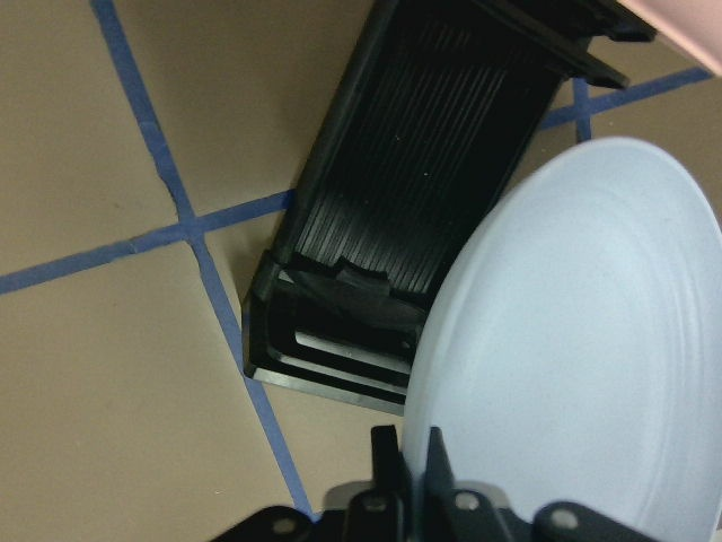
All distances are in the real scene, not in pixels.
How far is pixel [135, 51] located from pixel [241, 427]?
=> 24.8 cm
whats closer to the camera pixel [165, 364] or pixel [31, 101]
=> pixel [31, 101]
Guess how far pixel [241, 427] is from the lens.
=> 37.2 cm
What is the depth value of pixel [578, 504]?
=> 10.9 cm
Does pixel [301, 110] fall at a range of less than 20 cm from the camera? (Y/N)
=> N
